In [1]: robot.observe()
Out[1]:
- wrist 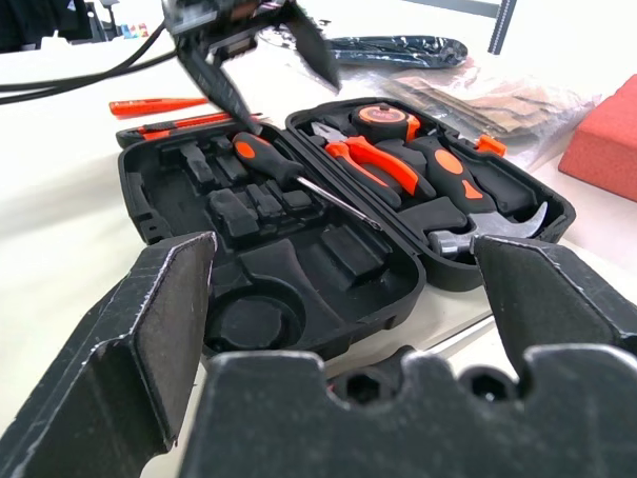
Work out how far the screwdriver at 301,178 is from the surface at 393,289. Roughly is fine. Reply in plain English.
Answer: Straight-line distance, the screwdriver at 301,178 to the surface at 393,289: 11 cm.
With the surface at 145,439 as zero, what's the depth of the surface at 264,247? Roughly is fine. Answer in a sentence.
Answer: Measured from the camera, the surface at 264,247 sits behind the surface at 145,439 by 19 cm.
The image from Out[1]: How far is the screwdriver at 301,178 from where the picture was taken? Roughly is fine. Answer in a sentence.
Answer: Looking through the camera, the screwdriver at 301,178 is about 31 cm away.
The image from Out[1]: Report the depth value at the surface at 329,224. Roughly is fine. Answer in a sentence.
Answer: The range from the camera to the surface at 329,224 is 30 cm.
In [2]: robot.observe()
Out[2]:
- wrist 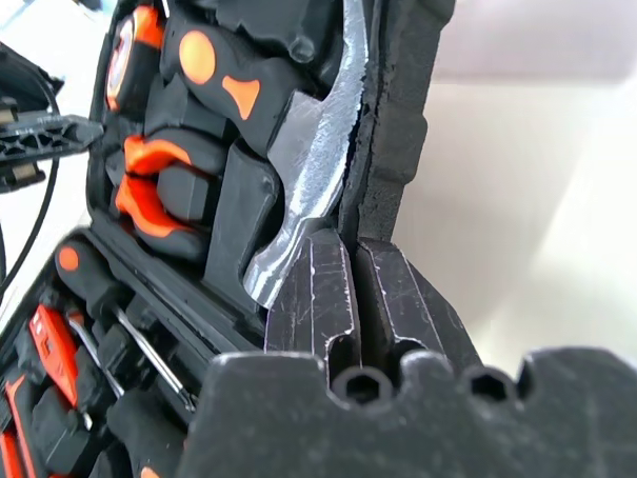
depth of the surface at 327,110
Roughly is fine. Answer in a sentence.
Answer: The distance between the lens and the surface at 327,110 is 11 cm.
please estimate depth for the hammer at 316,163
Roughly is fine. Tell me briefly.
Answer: The camera depth at the hammer at 316,163 is 11 cm.
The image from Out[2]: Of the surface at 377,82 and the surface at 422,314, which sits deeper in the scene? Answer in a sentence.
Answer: Of the pair the surface at 377,82 and the surface at 422,314, the one farther out is the surface at 377,82.
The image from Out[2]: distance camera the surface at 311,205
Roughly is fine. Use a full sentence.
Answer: The distance between the camera and the surface at 311,205 comes out to 11 cm.
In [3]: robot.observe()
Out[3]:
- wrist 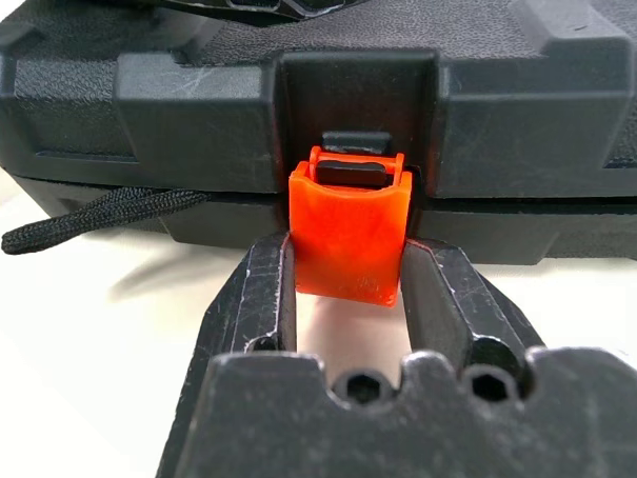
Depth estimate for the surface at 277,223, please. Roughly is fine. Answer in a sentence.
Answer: The surface at 277,223 appears at a camera distance of 11 cm.
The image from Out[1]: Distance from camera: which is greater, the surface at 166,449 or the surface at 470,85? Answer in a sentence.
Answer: Between the surface at 166,449 and the surface at 470,85, the object deeper in the scene is the surface at 470,85.
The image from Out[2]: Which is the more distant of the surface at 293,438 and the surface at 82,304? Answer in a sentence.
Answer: Between the surface at 293,438 and the surface at 82,304, the object deeper in the scene is the surface at 82,304.
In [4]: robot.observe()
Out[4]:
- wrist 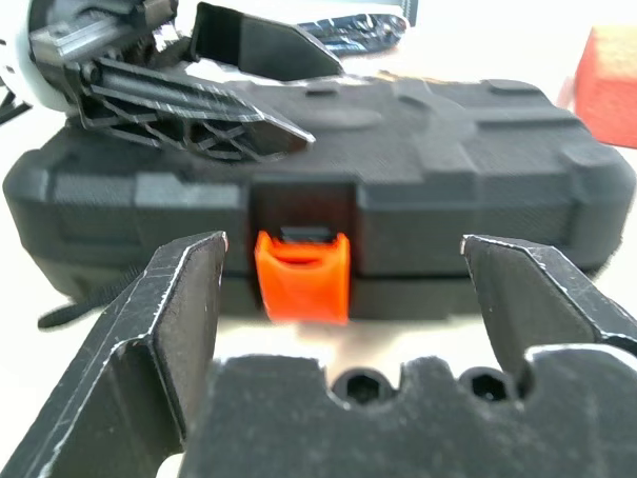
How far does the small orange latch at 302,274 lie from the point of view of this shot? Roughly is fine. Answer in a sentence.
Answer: In camera coordinates, the small orange latch at 302,274 has a depth of 13 cm.
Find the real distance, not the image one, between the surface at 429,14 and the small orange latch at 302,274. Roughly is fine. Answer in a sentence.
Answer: The straight-line distance between the surface at 429,14 and the small orange latch at 302,274 is 87 cm.
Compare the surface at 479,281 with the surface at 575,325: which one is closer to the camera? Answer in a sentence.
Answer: Between the surface at 479,281 and the surface at 575,325, the lens is nearest to the surface at 575,325.
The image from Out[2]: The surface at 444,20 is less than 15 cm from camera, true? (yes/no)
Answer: Yes.
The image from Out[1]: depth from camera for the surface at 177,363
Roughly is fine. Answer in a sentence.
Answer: Seen from the camera, the surface at 177,363 lies at a depth of 7 cm.
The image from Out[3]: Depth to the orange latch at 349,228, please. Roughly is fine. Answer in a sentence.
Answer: As far as I can tell, the orange latch at 349,228 is 9 cm from the camera.
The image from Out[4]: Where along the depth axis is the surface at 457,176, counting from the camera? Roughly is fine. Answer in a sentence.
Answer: From the lens, the surface at 457,176 is about 13 cm away.
